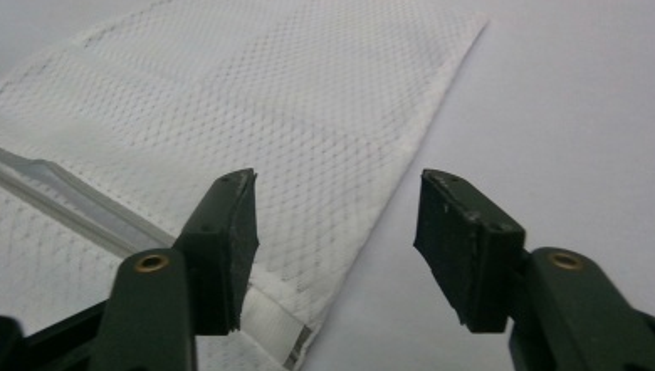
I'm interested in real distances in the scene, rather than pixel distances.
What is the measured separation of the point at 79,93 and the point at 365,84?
0.656ft

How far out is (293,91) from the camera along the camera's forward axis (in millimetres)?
241

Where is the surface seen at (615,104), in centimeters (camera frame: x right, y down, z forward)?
(17.1, -4.8, 22.1)

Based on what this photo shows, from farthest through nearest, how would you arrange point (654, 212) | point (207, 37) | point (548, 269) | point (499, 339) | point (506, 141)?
point (207, 37), point (506, 141), point (654, 212), point (499, 339), point (548, 269)

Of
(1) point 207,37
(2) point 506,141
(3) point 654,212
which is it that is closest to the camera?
(3) point 654,212

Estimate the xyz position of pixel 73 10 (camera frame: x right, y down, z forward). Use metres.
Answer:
(-0.246, -0.169, 0.343)

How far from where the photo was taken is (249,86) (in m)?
0.25

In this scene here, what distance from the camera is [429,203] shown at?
9.9 cm

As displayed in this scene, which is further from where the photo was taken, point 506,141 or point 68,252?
point 506,141

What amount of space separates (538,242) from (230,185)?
0.14 metres

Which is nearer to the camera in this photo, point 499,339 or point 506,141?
point 499,339

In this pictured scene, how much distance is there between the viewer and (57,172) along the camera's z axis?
0.19 metres

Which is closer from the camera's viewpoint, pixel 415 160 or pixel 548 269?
pixel 548 269

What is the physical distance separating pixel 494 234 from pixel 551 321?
19mm

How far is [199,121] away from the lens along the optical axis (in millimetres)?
226

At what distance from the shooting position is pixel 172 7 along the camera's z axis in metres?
0.33

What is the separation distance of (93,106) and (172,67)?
0.06 m

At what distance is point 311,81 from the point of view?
24.8 centimetres

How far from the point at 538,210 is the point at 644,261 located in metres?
0.04

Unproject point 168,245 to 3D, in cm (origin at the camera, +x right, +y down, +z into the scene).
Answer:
(-7.2, 2.8, 16.4)

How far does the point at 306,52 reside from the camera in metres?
0.27

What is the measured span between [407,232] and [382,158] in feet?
0.16

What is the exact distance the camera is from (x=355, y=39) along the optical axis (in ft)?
0.92
